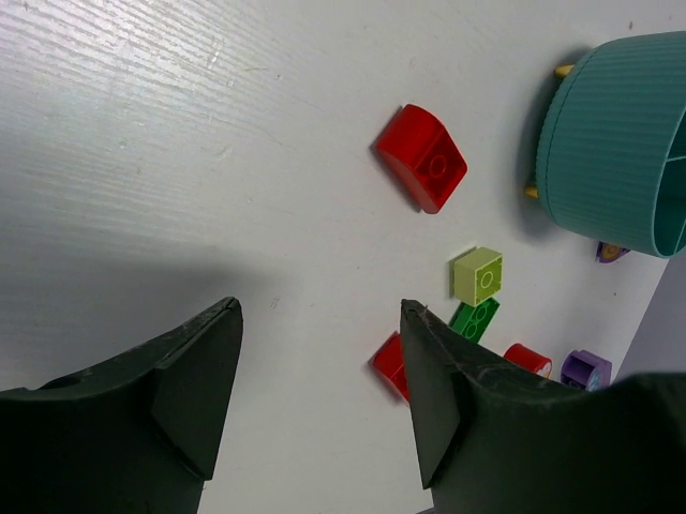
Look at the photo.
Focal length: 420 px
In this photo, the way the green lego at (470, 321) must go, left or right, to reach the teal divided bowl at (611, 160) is right.
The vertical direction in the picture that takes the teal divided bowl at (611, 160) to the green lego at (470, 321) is down.
